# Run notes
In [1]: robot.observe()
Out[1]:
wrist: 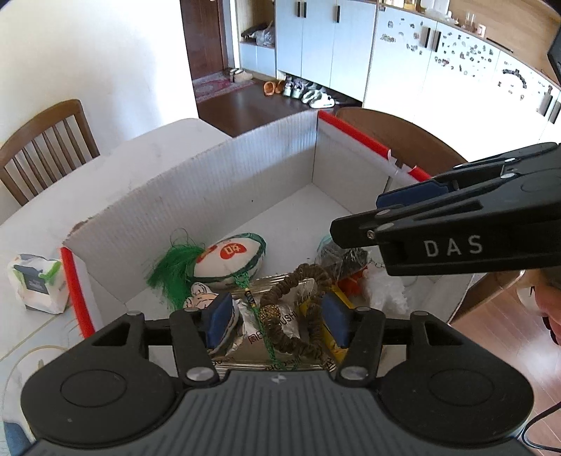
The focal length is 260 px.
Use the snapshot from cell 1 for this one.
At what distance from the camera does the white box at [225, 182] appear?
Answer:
I'd say 0.242 m.
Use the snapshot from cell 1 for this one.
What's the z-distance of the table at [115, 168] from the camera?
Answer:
0.378 m.
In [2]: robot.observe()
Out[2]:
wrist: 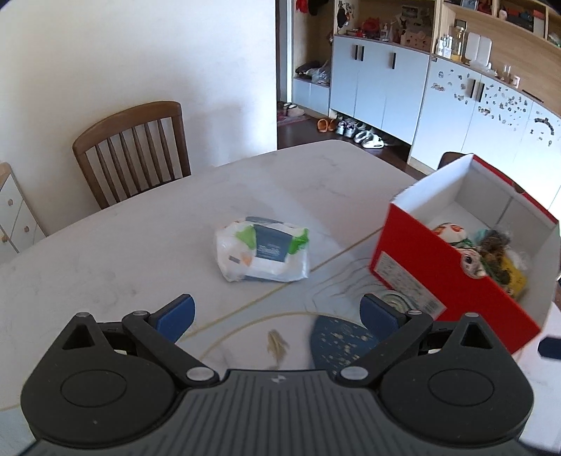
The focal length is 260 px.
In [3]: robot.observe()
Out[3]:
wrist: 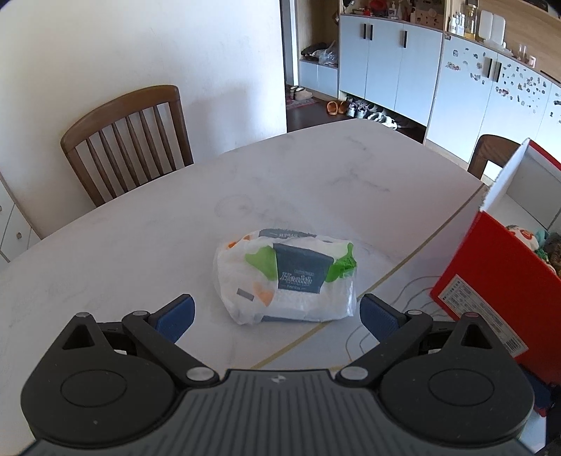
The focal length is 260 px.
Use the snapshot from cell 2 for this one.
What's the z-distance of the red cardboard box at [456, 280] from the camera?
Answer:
0.206 m, roughly.
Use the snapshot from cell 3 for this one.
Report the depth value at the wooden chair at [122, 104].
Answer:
The wooden chair at [122, 104] sits about 0.688 m away.
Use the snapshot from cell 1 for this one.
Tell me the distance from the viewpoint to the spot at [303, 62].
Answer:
Its depth is about 1.900 m.
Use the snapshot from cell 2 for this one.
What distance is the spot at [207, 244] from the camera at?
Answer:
It's 0.353 m away.
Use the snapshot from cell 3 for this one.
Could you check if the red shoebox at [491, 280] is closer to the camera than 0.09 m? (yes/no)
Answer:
no
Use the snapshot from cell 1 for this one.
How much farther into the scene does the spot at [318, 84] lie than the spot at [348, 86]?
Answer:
That's about 0.287 m.
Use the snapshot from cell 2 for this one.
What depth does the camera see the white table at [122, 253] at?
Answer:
It's 0.339 m away.
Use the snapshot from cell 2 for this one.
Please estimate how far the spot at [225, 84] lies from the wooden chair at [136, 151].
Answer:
Looks like 0.483 m.
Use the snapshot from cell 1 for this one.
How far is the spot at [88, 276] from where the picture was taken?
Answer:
Estimated at 0.164 m.
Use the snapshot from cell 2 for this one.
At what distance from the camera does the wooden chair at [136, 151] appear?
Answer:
The wooden chair at [136, 151] sits about 0.910 m away.
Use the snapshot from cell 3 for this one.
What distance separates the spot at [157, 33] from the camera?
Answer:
I'd say 0.649 m.
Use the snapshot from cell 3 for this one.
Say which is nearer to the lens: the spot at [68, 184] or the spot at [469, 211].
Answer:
The spot at [469, 211].
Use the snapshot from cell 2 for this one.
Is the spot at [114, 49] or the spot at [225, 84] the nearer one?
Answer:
I'd say the spot at [114, 49].
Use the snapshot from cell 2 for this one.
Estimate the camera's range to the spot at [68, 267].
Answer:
I'd say 0.313 m.
